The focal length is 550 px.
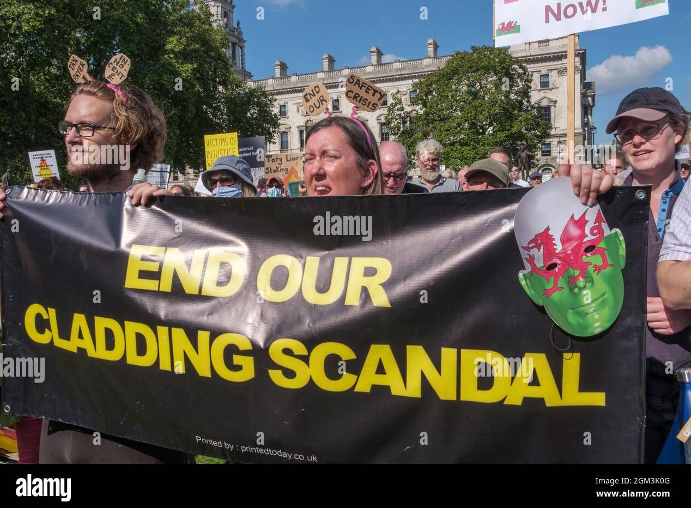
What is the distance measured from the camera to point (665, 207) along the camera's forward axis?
7.95 ft

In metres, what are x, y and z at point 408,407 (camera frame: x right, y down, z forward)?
(0.22, 0.54, 1.94)

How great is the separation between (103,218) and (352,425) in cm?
137

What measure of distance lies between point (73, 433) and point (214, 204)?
1.13 m

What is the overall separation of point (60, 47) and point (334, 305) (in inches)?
1024

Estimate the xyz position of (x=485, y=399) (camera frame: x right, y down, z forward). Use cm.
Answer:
(48, 49, 187)

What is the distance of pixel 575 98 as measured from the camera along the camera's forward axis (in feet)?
10.4

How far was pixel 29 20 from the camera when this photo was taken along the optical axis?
21434mm

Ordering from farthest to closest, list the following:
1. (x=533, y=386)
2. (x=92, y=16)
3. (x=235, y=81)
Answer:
1. (x=235, y=81)
2. (x=92, y=16)
3. (x=533, y=386)

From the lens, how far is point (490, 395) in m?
1.87

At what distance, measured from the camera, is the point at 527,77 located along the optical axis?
43.7m

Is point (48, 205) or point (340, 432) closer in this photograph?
point (340, 432)

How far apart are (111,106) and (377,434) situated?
5.53ft

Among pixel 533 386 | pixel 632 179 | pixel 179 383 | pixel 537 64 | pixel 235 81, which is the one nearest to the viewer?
pixel 533 386

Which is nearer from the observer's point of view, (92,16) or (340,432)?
(340,432)

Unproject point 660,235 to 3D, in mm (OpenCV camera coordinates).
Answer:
(1326, -79, 2325)

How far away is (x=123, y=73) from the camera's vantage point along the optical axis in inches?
158

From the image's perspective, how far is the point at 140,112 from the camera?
7.65 ft

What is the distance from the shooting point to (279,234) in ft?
6.99

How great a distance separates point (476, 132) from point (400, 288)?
4121 cm

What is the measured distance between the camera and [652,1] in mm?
3249

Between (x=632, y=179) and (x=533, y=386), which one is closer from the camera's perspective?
(x=533, y=386)
